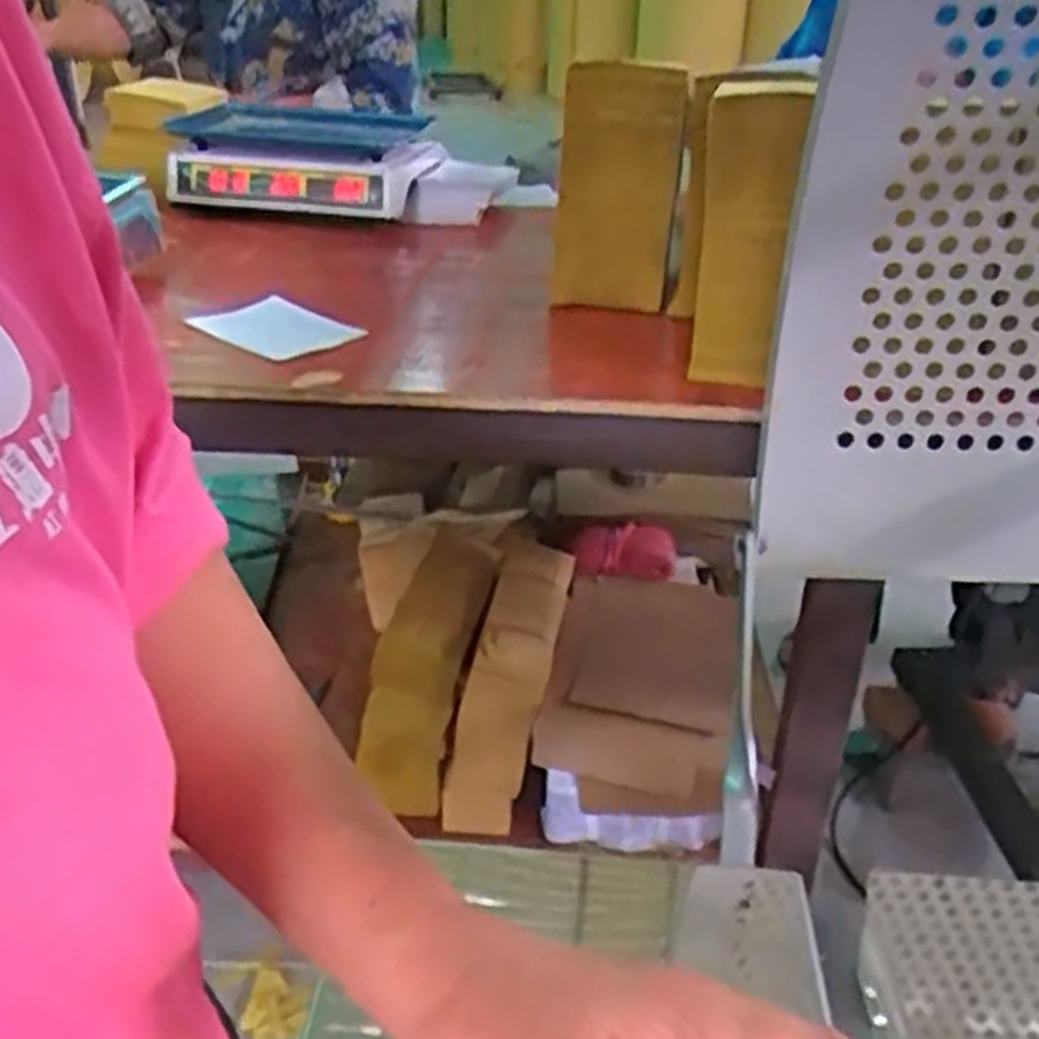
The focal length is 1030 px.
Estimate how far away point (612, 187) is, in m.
0.95
